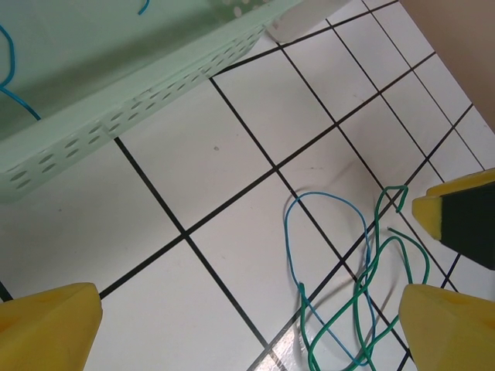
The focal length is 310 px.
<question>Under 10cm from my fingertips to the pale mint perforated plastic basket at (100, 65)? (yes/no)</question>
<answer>no</answer>
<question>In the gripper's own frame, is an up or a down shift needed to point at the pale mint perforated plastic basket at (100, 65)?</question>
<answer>up</answer>
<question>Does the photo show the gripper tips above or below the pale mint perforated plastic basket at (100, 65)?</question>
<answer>below</answer>
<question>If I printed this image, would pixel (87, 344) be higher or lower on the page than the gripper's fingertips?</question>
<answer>lower</answer>
